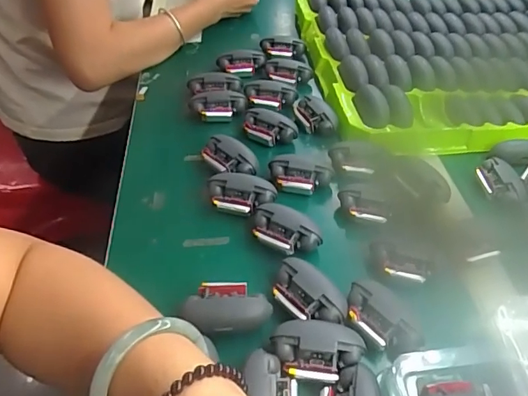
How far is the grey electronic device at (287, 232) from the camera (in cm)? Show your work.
Edges: (254, 212), (322, 243)
True size ≈ 6.5 cm
Size in the image = sqrt((322 - 254)^2 + (243 - 212)^2) = 75 px
Focal length ≈ 460 px
Depth = focal length * true size / size in the image = 460 * 6.5 / 75 = 39.9 cm
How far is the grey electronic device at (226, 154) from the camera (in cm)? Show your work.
Edges: (200, 152), (256, 156)
True size ≈ 5.7 cm
Size in the image = sqrt((256 - 200)^2 + (156 - 152)^2) = 56 px
Depth = focal length * true size / size in the image = 460 * 5.7 / 56 = 46.8 cm
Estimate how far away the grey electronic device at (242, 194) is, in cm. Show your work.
Edges: (208, 185), (276, 197)
True size ≈ 6.5 cm
Size in the image = sqrt((276 - 208)^2 + (197 - 185)^2) = 69 px
Depth = focal length * true size / size in the image = 460 * 6.5 / 69 = 43.3 cm
